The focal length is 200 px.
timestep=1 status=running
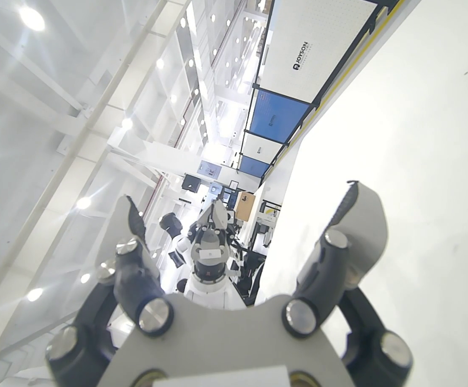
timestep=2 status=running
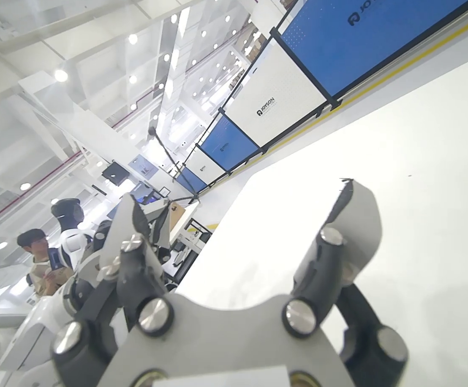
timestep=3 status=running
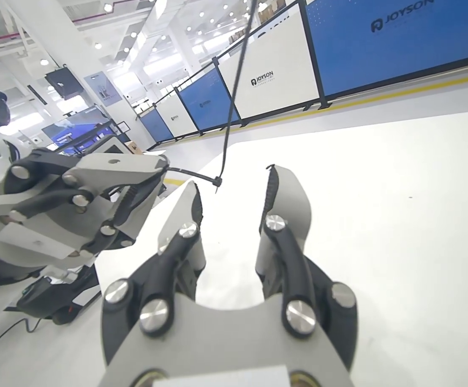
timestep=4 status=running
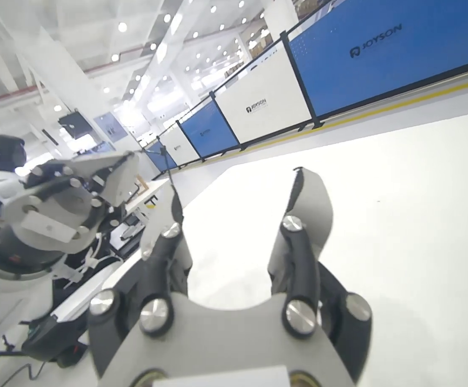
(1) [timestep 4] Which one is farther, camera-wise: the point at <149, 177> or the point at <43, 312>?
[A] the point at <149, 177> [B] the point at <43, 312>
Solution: [A] the point at <149, 177>
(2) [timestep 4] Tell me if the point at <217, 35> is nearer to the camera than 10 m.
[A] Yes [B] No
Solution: [A] Yes
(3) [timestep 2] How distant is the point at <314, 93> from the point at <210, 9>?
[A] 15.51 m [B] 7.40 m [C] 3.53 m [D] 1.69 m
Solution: [B] 7.40 m
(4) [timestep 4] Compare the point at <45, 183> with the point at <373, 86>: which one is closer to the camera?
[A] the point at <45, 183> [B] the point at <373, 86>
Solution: [A] the point at <45, 183>
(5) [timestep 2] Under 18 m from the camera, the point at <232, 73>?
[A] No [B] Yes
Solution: [B] Yes
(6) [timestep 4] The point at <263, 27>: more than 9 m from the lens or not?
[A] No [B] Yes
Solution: [A] No
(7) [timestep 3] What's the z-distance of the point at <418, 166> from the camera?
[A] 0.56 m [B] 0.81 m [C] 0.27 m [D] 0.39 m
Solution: [C] 0.27 m
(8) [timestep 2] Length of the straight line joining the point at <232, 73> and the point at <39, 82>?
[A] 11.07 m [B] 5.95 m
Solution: [B] 5.95 m
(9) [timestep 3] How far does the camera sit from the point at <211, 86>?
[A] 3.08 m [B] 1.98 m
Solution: [A] 3.08 m
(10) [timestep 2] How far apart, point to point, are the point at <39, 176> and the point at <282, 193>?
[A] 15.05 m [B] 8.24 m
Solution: [B] 8.24 m
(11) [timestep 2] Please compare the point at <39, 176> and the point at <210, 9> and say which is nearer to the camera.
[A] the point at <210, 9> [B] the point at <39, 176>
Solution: [B] the point at <39, 176>
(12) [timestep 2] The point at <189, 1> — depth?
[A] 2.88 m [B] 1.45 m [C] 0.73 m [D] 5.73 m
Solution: [D] 5.73 m
